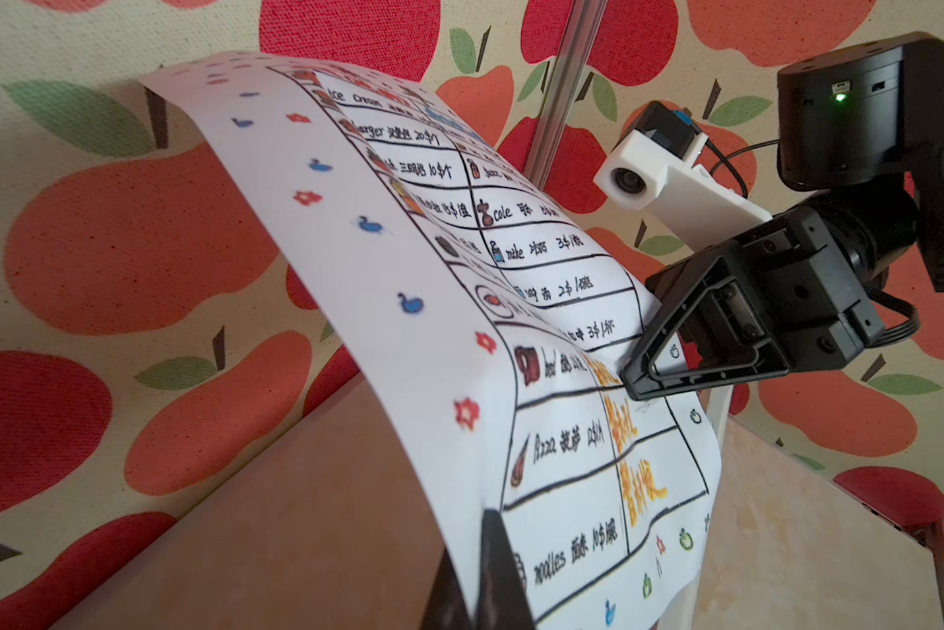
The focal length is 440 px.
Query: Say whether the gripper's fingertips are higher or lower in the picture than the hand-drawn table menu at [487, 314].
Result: Lower.
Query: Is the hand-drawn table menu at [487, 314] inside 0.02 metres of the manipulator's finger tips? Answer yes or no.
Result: No.
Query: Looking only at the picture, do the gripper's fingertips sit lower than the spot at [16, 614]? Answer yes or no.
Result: No.
